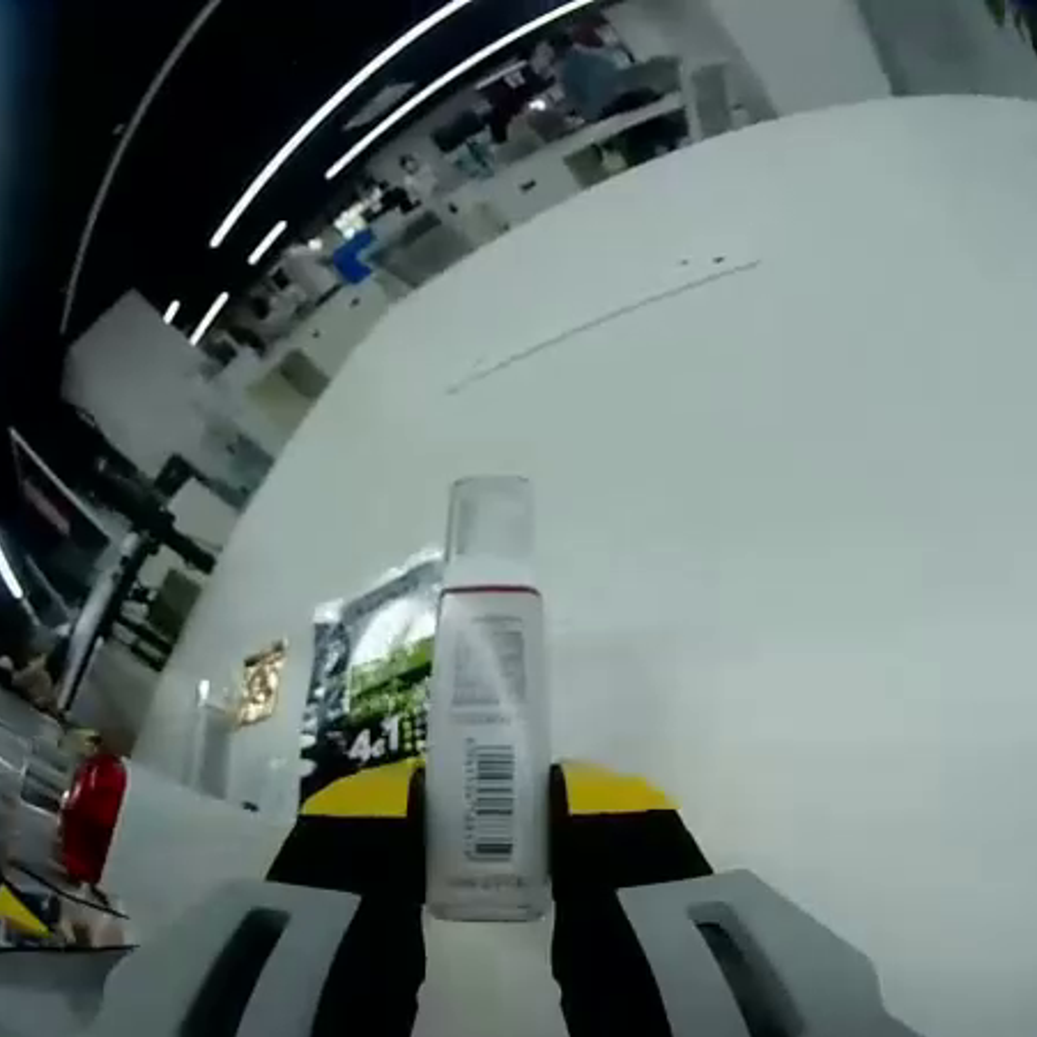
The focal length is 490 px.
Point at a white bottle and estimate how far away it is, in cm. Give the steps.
Pixel: (490, 690)
Endpoints: (431, 698), (548, 698)
Size in the image = 548 - 431 = 117 px
Physical size: about 2.7 cm
Depth = focal length * physical size / size in the image = 490 * 2.7 / 117 = 11.3 cm
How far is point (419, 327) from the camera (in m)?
0.681
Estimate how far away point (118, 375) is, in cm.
319.3
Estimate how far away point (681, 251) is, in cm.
32.8
